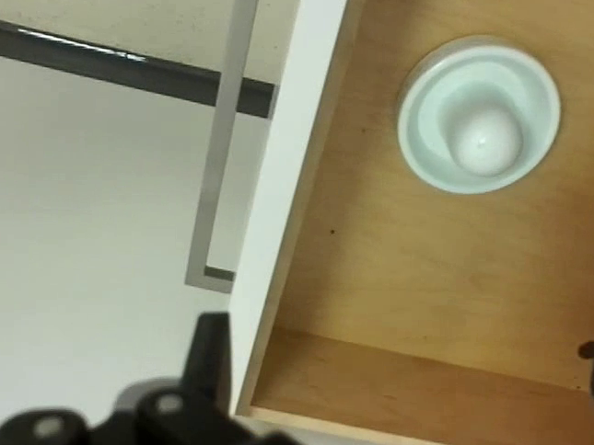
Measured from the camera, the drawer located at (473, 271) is 20 inches away.
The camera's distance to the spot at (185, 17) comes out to 45 inches.
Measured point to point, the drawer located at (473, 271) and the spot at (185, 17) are 31 inches apart.
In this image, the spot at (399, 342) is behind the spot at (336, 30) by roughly 10 inches.
